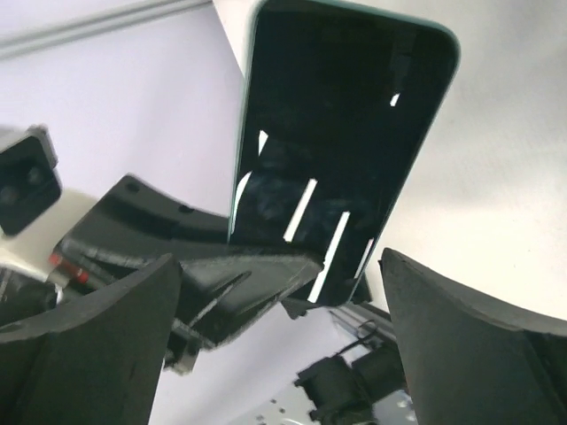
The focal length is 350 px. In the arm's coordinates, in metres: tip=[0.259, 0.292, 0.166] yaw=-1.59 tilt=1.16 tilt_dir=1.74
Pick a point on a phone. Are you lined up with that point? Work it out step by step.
Phone: pixel (349, 80)
Where the gripper would land, going straight down: (355, 227)
Offset right in the picture ≈ -0.030 m
Offset up in the picture ≈ 0.056 m
Picture right, in the arm's axes = (cos(yaw), sin(yaw)) = (cos(-1.59), sin(-1.59)) = (-0.019, -1.000)
Picture up, in the arm's axes = (-sin(yaw), cos(yaw)) = (1.000, -0.019)
Move = offset right * picture right + offset up * picture up = -0.030 * (-0.019, -1.000) + 0.056 * (1.000, -0.019) = (0.057, 0.029) m
Target = tip + move = (0.259, 0.292) + (0.057, 0.029) = (0.316, 0.321) m
Distance to move = sqrt(0.057^2 + 0.029^2) = 0.064 m
Lined up (within 0.02 m)? 0.064 >= 0.02, so no
